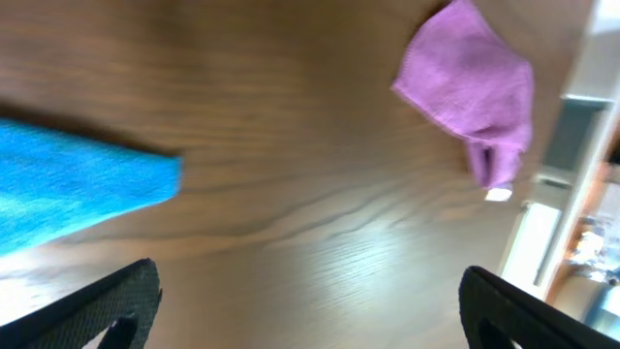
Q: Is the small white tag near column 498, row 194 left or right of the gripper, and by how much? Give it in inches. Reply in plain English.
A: I need to move sideways to line up with the small white tag near column 498, row 194, and the move is 10 in to the right.
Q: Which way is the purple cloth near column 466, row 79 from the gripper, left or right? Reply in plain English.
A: Measured against the claw, the purple cloth near column 466, row 79 lies right.
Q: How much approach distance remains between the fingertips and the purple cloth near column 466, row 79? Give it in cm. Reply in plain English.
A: Along the tool axis, the purple cloth near column 466, row 79 sits beyond the tool tip by 21 cm.
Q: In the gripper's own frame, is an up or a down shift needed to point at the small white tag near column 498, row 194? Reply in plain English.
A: For pointing at the small white tag near column 498, row 194, the required vertical shift in the tool frame is down.
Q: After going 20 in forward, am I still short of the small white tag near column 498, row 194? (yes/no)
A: no
